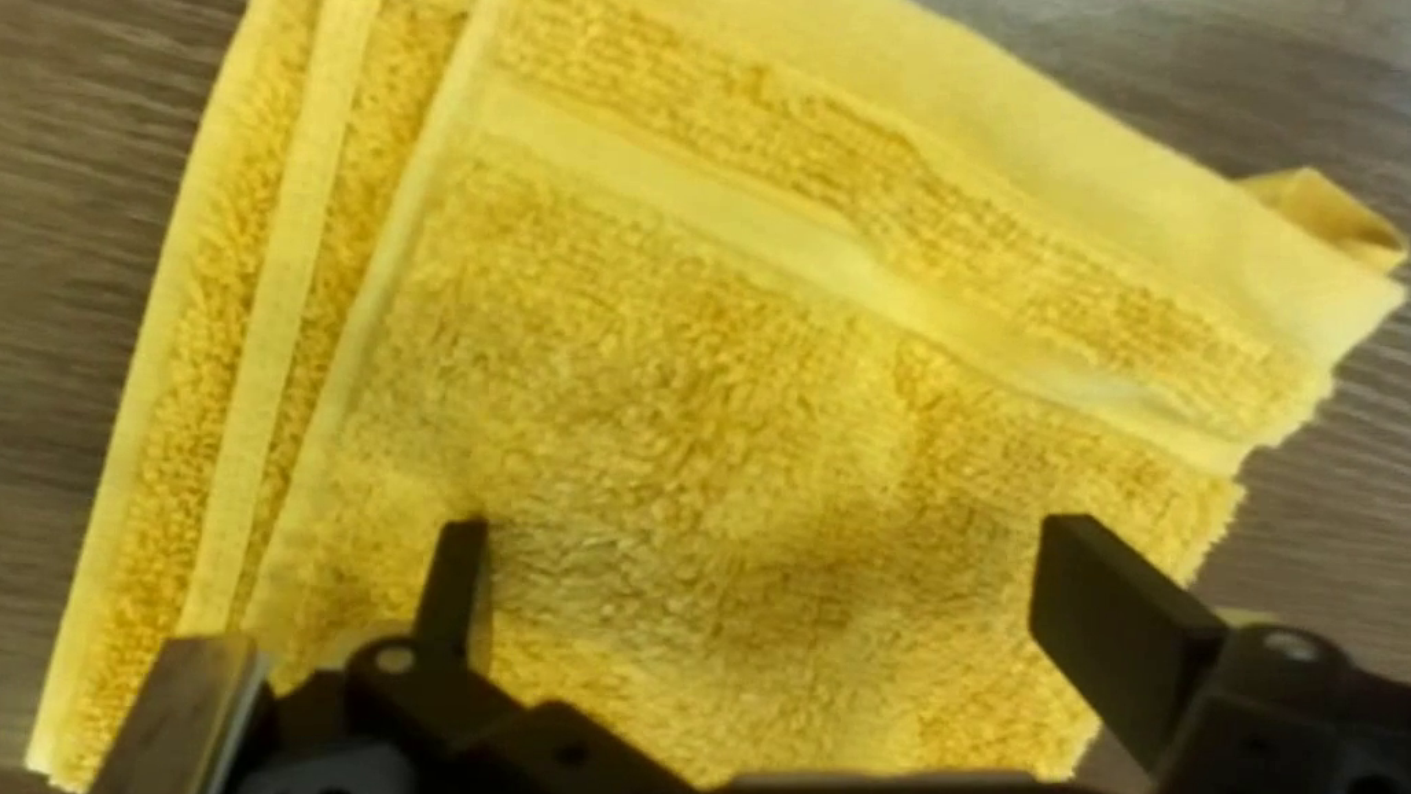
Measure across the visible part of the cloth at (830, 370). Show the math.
Actual size ≈ 19.1 cm
Endpoints: (129, 370), (1336, 370)
Apparent size = 1336 − 129 = 1207 px
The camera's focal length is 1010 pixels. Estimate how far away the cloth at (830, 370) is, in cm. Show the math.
Distance from the camera = focal length × actual size / apparent size = 1010 × 19.1 / 1207 = 16.0 cm
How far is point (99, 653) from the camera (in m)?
0.165
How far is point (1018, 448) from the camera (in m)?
0.164
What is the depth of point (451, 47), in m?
0.145
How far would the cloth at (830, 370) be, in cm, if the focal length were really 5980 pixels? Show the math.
Distance from the camera = focal length × actual size / apparent size = 5980 × 19.1 / 1207 = 94.6 cm
